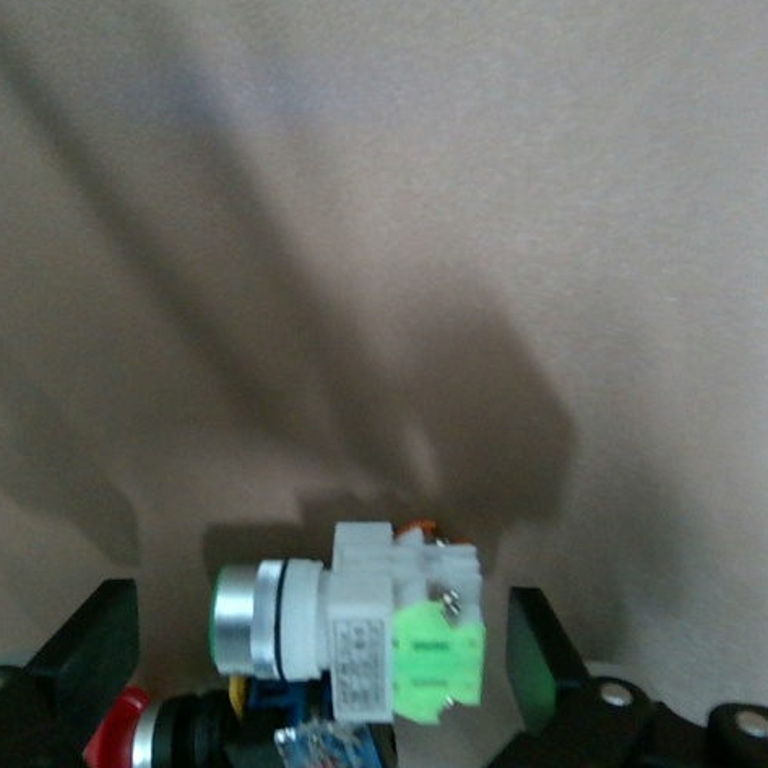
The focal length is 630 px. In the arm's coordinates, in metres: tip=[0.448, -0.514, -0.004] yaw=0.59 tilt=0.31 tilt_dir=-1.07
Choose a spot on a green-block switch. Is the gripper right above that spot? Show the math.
Green-block switch: at (349, 642)
Spot straight below the gripper: (324, 623)
Error right in the picture: about 0.008 m
Error up in the picture: about 0.017 m (measured in the arm's xy plane; from this camera angle, the point appears below the landing spot)
Picture right, in the arm's axes = (cos(yaw), sin(yaw)) = (cos(0.59), sin(0.59)) = (0.831, 0.556)
Picture up, in the arm's axes = (-sin(yaw), cos(yaw)) = (-0.556, 0.831)
Move = error right * picture right + error up * picture up = 0.008 * (0.831, 0.556) + 0.017 * (-0.556, 0.831) = (-0.003, 0.019) m
Target = tip + move = (0.448, -0.514) + (-0.003, 0.019) = (0.445, -0.495) m
Distance to move = sqrt((-0.003)^2 + 0.019^2) = 0.019 m
Lined up (within 0.02 m)? 0.019 < 0.02, so yes
